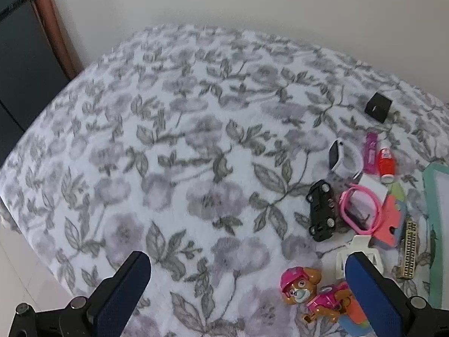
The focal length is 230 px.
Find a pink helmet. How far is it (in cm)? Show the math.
Pixel: (292, 274)
Edge pixels: (280, 284), (304, 270)
Apparent size = √((304 − 280)² + (284 − 270)²) = 28 px
Actual size ≈ 2.8 cm
Distance from the camera = focal length × actual size / apparent size = 230 × 2.8 / 28 = 23.0 cm
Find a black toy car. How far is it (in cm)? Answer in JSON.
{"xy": [323, 218], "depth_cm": 25.7}
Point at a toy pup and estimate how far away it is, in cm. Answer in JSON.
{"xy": [333, 301], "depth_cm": 19.8}
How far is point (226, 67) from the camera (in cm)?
45.6
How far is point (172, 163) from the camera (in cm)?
32.4
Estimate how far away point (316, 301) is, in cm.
20.2
